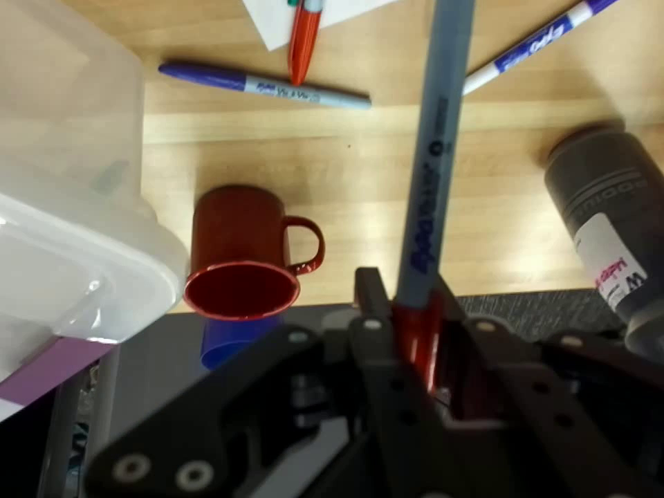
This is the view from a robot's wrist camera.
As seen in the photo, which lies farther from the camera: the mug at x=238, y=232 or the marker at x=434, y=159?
The mug sits farther back.
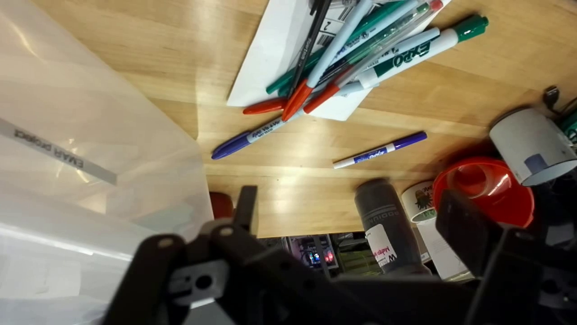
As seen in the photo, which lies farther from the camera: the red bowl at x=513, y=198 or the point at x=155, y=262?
The red bowl at x=513, y=198 sits farther back.
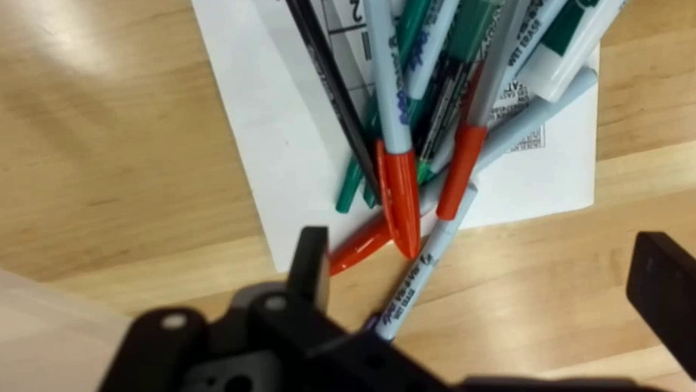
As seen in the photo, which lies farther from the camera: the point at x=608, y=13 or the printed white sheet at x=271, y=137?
The printed white sheet at x=271, y=137 sits farther back.
